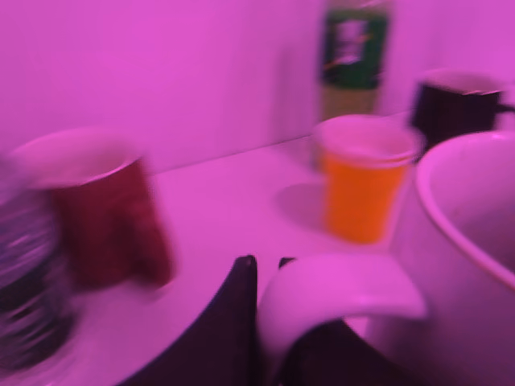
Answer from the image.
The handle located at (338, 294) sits 0.07 m from the camera.
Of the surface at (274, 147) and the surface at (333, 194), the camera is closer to the surface at (333, 194).
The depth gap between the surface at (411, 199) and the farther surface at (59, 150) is 0.19 m.
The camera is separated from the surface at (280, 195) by 0.37 m.
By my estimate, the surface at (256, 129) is 0.44 m from the camera.
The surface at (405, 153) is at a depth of 0.27 m.
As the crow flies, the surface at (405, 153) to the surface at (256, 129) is 0.20 m.
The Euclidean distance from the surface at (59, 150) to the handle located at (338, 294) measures 0.26 m.
